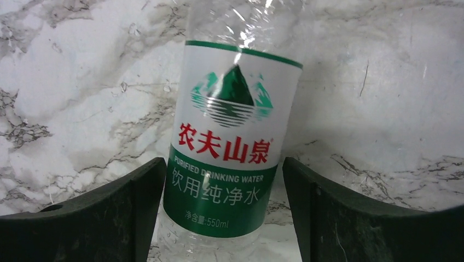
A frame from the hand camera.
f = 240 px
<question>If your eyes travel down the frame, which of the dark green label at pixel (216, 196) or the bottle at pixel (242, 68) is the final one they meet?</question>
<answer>the dark green label</answer>
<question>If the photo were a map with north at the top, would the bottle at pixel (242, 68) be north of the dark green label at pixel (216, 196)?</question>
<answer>yes</answer>
